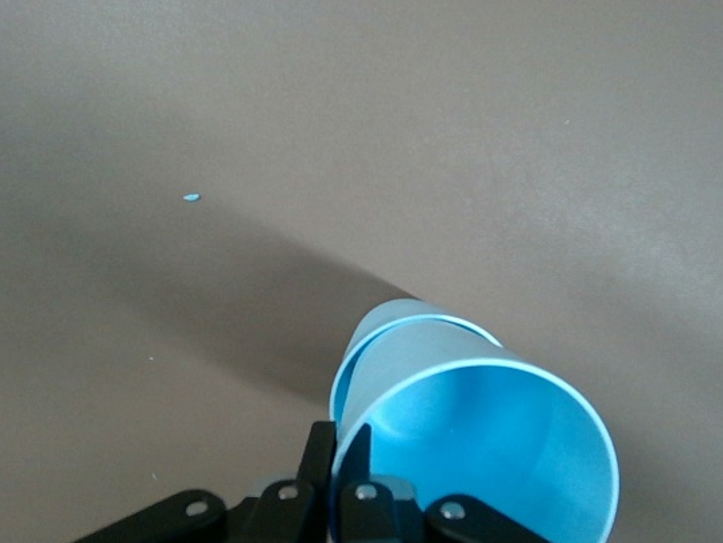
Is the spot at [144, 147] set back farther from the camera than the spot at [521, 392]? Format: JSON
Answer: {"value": true}
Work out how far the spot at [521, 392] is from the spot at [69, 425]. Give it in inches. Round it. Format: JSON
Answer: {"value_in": 9}
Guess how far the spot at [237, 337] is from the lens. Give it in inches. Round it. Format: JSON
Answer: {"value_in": 11}
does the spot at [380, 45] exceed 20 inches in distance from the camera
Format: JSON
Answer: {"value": false}
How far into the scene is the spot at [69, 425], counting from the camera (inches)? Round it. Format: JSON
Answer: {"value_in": 11}
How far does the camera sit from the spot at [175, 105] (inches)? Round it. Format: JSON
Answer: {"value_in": 10}
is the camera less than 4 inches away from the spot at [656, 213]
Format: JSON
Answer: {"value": false}
